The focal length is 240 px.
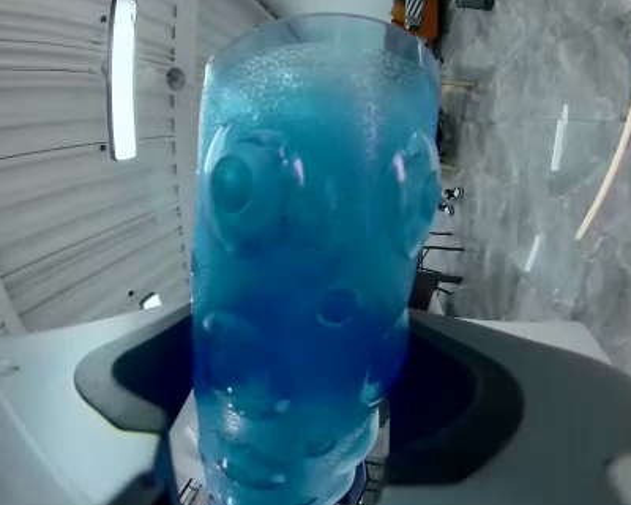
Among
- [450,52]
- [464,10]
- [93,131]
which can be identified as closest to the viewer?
[93,131]

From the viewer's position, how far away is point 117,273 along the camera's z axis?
2534 mm

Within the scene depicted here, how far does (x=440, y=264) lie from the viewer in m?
3.703

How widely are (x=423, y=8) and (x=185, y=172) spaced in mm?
4918

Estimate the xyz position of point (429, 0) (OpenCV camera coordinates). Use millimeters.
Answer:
(2117, -4022, 2438)

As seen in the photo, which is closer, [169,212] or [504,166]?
[504,166]

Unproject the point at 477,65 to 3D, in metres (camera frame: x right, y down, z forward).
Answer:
(2.233, -2.281, 2.223)

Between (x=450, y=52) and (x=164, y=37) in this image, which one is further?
(x=450, y=52)

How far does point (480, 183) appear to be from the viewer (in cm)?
260.8

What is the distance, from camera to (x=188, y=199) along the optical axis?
335.0 cm

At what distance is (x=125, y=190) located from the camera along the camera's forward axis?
235.7 centimetres

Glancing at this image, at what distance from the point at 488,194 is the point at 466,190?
23.49 inches

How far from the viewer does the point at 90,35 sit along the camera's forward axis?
1.155 m

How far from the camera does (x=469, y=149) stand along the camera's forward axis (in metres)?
2.816

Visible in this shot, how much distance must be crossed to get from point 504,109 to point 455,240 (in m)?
1.880

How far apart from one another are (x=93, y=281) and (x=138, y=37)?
306.9 cm

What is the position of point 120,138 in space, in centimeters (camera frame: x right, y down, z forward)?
(-179.3, -96.0, 159.9)

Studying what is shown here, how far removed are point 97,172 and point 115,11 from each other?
1.726m

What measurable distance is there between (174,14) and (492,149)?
456.4 cm

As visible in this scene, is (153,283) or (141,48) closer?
(141,48)

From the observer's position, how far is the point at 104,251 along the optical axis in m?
2.302

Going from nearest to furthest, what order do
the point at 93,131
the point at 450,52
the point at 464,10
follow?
the point at 93,131
the point at 464,10
the point at 450,52

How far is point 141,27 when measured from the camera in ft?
5.294
